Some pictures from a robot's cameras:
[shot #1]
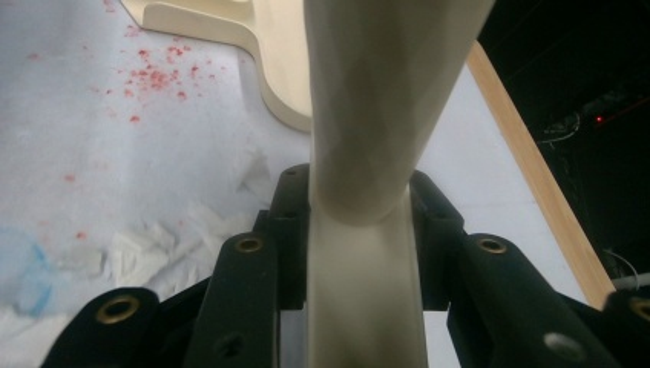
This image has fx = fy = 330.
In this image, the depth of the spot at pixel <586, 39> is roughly 111.8 centimetres.
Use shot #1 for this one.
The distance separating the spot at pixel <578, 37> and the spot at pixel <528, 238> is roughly 120.5 centimetres.
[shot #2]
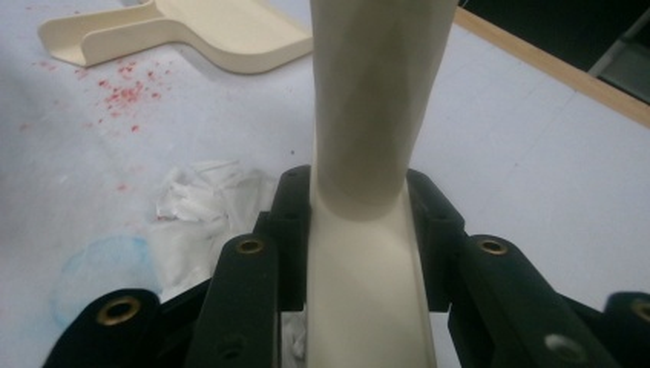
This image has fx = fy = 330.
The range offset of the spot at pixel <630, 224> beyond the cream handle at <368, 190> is 13.5 centimetres.
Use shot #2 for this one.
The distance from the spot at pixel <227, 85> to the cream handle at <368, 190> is 19.1 centimetres.
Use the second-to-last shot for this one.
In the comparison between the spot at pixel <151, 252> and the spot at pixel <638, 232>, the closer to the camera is the spot at pixel <151, 252>.
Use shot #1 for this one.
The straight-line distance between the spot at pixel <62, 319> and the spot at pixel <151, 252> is 4.0 centimetres.
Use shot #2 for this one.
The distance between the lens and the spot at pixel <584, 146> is 26.6 centimetres.
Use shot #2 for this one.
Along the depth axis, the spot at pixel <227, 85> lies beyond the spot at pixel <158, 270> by 8.8 centimetres.
